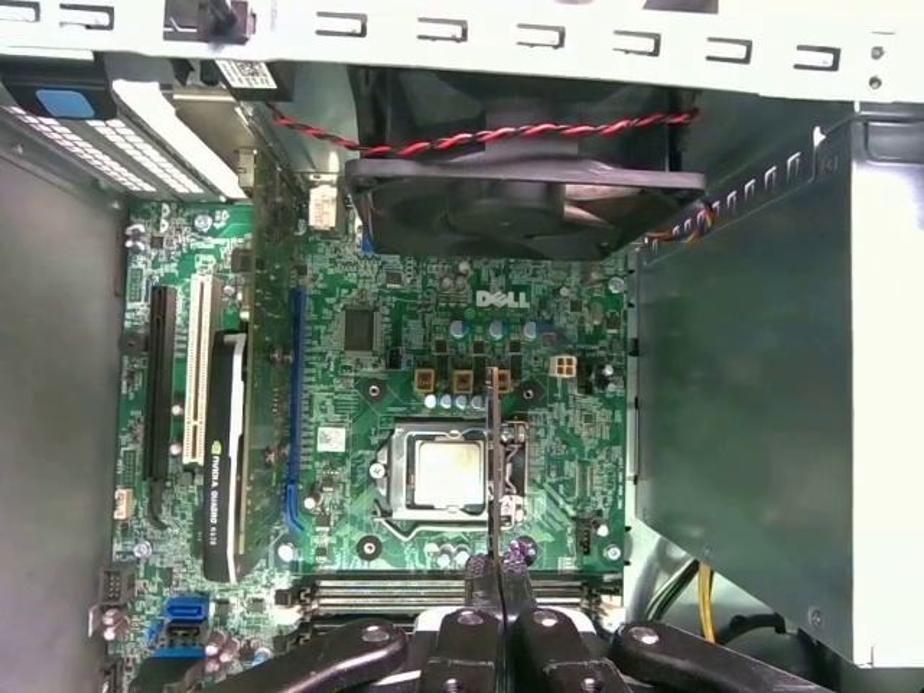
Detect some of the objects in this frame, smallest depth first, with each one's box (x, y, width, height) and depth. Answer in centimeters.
1. black cooling fan: [346, 68, 359, 192], 17.4 cm
2. metal computer case: [0, 123, 124, 569], 22.9 cm
3. yellow cable: [699, 563, 17, 79], 26.2 cm
4. green motherboard: [91, 159, 536, 534], 26.9 cm

